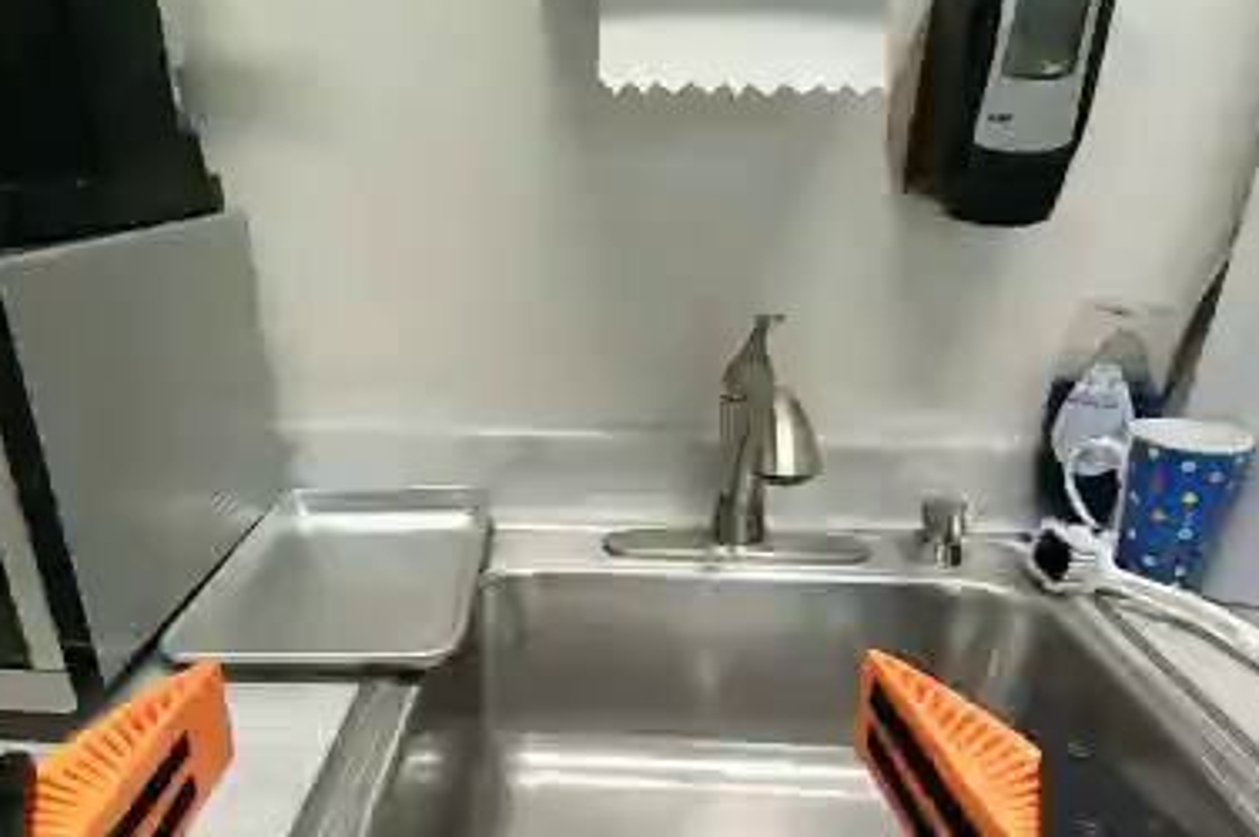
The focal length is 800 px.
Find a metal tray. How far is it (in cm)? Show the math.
Pixel: (353, 580)
Opposite edges: (215, 579), (477, 579)
Size in pixels = 477 − 215 = 262 px
Physical size ≈ 23.5 cm
Distance = focal length × physical size ÷ size in pixels = 800 × 23.5 ÷ 262 = 71.8 cm
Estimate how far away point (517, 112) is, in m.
0.763
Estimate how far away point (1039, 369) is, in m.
0.820
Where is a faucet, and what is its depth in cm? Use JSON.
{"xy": [768, 443], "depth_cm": 55.7}
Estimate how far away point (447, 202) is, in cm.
80.0
